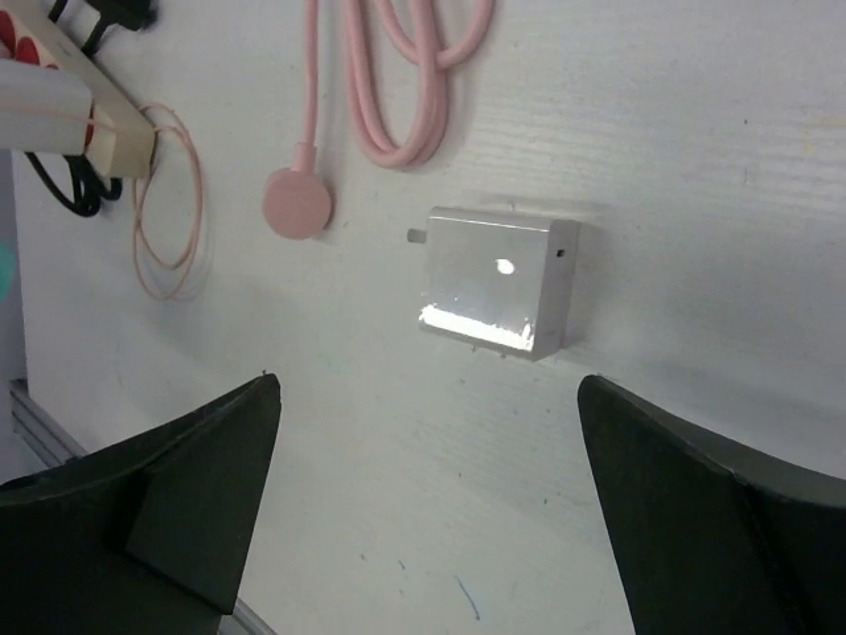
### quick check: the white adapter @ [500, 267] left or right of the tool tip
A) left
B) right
B)

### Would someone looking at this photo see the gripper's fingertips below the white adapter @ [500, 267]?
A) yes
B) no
A)

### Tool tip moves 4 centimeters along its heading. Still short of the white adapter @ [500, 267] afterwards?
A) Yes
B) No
A)

